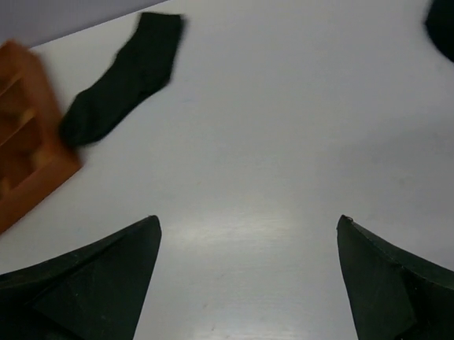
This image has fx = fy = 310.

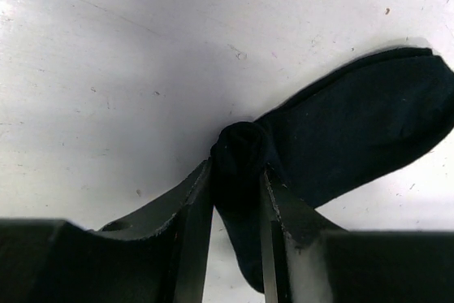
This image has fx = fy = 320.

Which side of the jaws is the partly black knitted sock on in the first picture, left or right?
left

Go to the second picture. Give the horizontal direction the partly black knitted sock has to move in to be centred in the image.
left

